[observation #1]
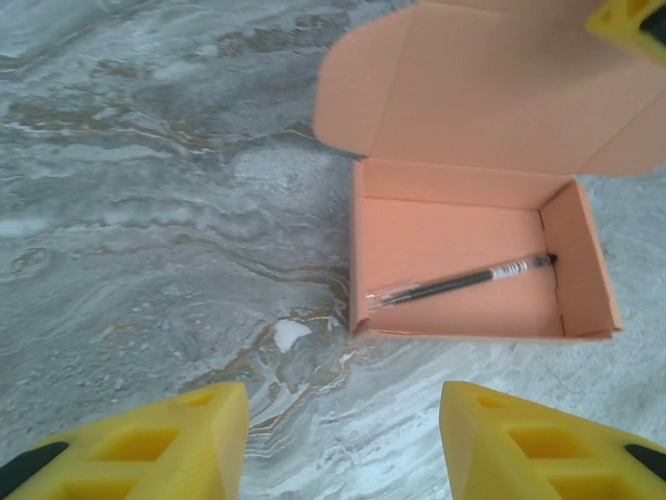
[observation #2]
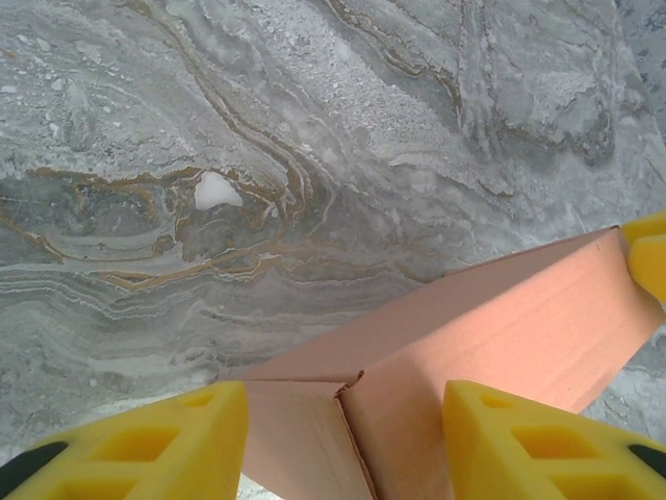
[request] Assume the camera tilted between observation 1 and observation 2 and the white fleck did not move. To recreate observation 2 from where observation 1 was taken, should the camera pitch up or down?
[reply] Down.
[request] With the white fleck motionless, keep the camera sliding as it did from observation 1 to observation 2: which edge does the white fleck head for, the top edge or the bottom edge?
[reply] The top edge.
